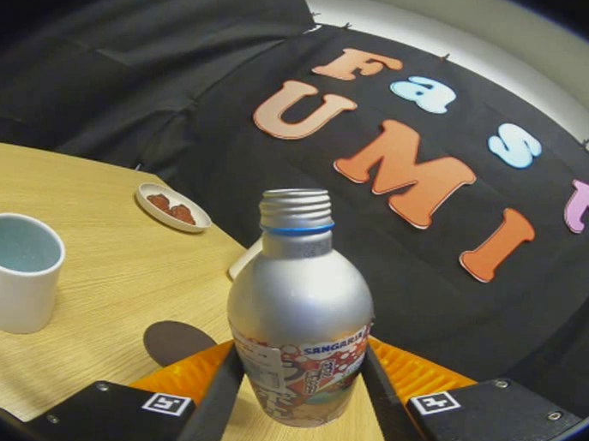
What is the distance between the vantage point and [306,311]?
97mm

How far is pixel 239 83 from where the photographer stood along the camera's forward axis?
0.853 m

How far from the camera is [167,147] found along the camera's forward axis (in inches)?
34.54

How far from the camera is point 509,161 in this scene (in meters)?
0.683

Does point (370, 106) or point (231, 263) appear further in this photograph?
point (370, 106)

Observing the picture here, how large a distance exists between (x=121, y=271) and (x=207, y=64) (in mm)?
845

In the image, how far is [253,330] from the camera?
101 millimetres

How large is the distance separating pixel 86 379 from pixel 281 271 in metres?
0.202

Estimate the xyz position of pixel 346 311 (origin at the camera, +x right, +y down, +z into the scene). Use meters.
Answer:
(0.020, 0.040, 0.102)

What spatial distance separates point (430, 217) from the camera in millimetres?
741

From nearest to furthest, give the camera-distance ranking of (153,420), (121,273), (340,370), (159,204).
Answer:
1. (153,420)
2. (340,370)
3. (121,273)
4. (159,204)

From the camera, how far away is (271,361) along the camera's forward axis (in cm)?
10.1

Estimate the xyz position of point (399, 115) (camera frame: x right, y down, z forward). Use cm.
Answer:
(32.0, -38.2, 77.4)

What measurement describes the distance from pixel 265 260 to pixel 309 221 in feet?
0.086

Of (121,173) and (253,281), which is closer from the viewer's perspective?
(253,281)

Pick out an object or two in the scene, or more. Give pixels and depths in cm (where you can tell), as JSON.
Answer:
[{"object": "small oval dish", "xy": [172, 207]}, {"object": "dark round coaster", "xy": [174, 340], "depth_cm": 26.8}, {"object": "white cup", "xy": [18, 273]}, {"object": "wooden table", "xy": [108, 286], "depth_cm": 26.4}, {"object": "silver metal bottle", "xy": [300, 303], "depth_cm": 9.8}]

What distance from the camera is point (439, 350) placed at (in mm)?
691

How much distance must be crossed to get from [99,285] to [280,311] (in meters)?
0.269
